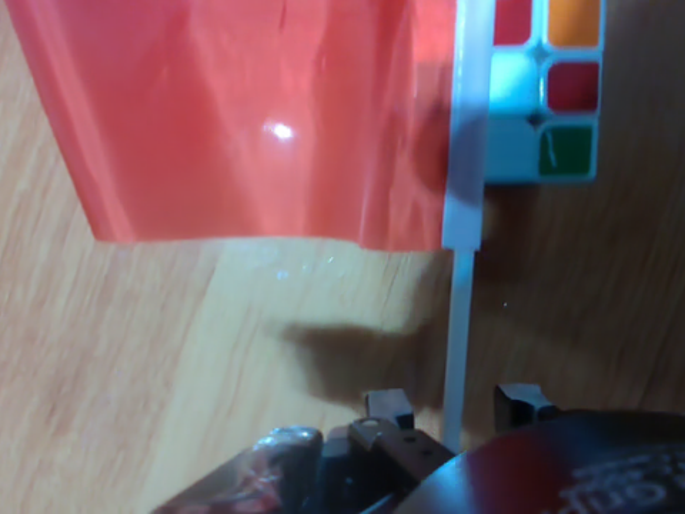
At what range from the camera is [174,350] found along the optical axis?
0.844 ft

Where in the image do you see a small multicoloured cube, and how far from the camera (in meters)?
[544, 86], 0.186 meters

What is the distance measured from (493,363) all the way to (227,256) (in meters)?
0.11

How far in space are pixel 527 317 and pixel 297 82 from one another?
0.13m

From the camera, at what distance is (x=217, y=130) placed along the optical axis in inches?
9.36

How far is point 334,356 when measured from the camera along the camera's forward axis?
0.26 meters

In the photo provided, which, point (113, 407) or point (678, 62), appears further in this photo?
point (113, 407)

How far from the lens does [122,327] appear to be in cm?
25.5

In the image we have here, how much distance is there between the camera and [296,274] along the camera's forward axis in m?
0.25

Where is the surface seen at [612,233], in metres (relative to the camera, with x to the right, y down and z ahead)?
(0.104, -0.009, 0.250)

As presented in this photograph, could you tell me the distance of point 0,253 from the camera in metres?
0.25

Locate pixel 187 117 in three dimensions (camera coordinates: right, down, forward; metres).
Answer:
(-0.056, -0.051, 0.236)

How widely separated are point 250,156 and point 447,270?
0.09 meters

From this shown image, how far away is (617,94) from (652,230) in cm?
5.3

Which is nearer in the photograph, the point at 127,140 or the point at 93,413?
the point at 127,140

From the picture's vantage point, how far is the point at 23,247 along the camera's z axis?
0.25 m

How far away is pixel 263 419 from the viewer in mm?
262
